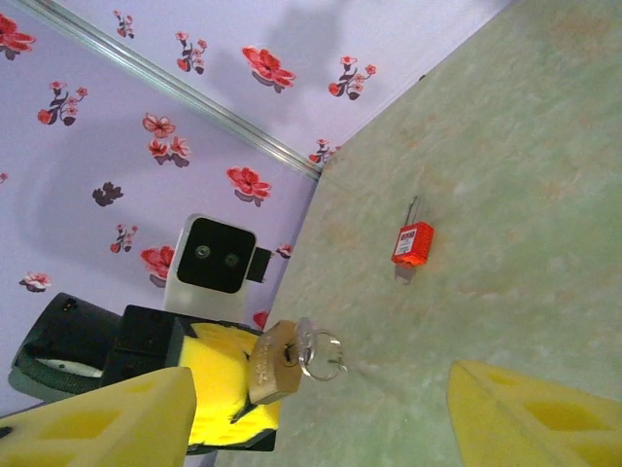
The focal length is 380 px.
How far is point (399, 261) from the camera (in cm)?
43.1
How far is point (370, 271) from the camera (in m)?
0.511
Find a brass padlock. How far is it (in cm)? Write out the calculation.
Position in the image: (275, 372)
Edges: (249, 362), (297, 362)
Size in pixels = 297 - 249 = 48 px
Real size ≈ 2.0 cm
Depth = focal length · real size / size in pixels = 380 · 2.0 / 48 = 15.8 cm
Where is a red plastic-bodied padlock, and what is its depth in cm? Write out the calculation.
Position in the image: (411, 252)
Edges: (401, 228), (432, 238)
Size in pixels = √((432 - 401)² + (238 - 228)²) = 33 px
Real size ≈ 3.8 cm
Depth = focal length · real size / size in pixels = 380 · 3.8 / 33 = 43.8 cm
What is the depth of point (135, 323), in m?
0.204
